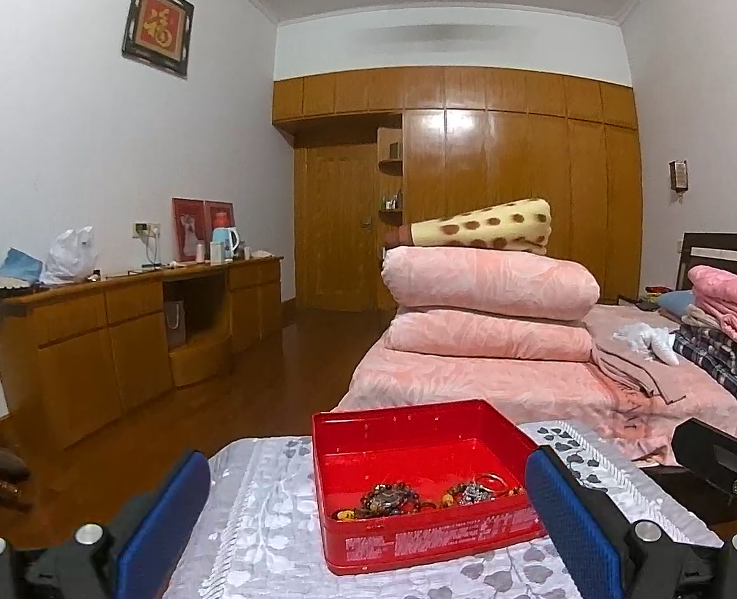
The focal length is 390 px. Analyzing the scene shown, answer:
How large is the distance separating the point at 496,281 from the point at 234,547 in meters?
0.933

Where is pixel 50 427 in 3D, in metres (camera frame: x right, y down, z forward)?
(-1.221, 0.452, 1.074)

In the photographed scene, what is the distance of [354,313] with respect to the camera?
4029 millimetres

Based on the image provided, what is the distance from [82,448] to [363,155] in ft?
11.761

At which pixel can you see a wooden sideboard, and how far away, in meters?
[131, 337], 1.522 meters

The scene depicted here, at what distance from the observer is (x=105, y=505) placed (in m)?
0.926

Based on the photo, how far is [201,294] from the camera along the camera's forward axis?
7.561 feet

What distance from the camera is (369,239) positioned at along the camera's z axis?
3.999m

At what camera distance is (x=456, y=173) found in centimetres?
332.0

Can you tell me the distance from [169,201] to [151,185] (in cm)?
19.7

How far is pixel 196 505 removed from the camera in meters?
0.090

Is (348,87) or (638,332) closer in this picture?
(638,332)

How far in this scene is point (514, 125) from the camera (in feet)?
10.308

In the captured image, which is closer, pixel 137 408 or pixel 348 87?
pixel 137 408

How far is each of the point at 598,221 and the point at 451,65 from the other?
1973 millimetres

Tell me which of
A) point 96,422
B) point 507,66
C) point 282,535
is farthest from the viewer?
point 507,66

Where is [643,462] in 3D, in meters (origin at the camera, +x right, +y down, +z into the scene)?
(0.727, 0.407, 0.781)

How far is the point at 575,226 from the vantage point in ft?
10.331

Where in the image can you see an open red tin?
(419,481)
